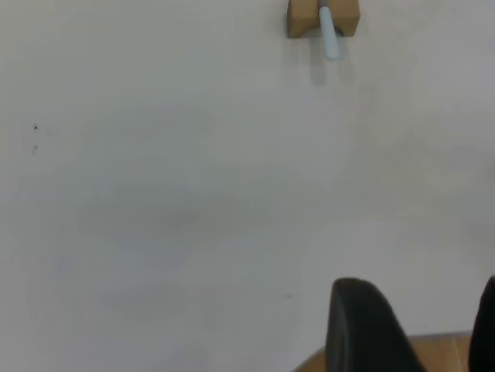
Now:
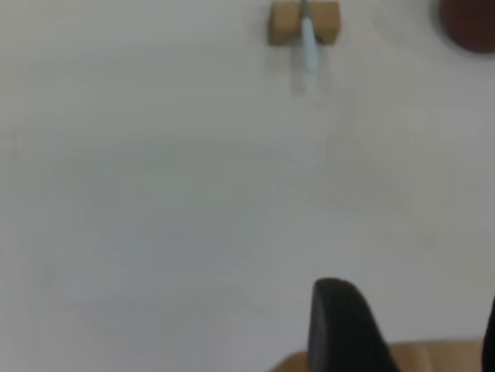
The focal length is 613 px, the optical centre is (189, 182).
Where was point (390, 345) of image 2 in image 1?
[421, 338]
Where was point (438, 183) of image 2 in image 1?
[466, 171]
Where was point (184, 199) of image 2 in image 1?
[201, 190]
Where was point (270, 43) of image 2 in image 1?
[287, 36]
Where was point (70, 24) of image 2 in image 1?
[85, 21]
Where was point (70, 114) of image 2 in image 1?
[84, 107]
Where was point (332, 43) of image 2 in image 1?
[352, 34]
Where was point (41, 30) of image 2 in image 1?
[56, 27]
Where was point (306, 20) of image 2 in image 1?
[325, 9]
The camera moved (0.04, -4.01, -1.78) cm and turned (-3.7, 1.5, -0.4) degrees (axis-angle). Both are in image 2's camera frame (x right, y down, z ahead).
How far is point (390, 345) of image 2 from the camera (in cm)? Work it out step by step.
Same point in image 1: (421, 338)
Lens distortion: small
With the camera's turn undone = (421, 338) rotated by (3.7, -1.5, 0.4) degrees = (399, 297)
Shift in y = 297 - 345 = -48 px
Pixels from centre = 297 - 182 = 115 px
Depth = (focal length * move down - pixels from centre * move ahead) / shift = (613 * (-4.01) - 115 * (-1.78)) / (-48) = (-2458.13 - (-204.7)) / (-48) = -2253.43 / (-48) = 46.9 cm
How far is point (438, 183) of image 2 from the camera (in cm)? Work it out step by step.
Same point in image 1: (466, 171)
Lens distortion: small
With the camera's turn undone = (466, 171) rotated by (3.7, -1.5, 0.4) degrees = (448, 134)
Shift in y = 134 - 183 = -49 px
Pixels from centre = 134 - 182 = -48 px
Depth = (focal length * move down - pixels from centre * move ahead) / shift = (613 * (-4.01) - (-48) * (-1.78)) / (-49) = (-2458.13 - 85.44) / (-49) = -2543.57 / (-49) = 51.9 cm
